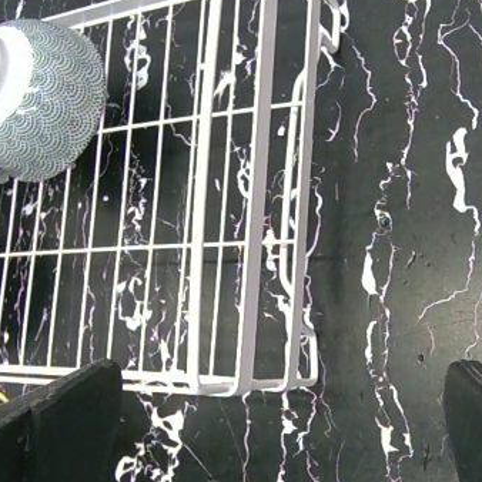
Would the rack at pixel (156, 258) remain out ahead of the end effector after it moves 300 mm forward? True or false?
False
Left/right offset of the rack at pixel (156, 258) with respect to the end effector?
10.5 cm to the left
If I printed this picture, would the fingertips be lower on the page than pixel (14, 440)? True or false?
False
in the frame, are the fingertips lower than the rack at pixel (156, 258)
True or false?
True
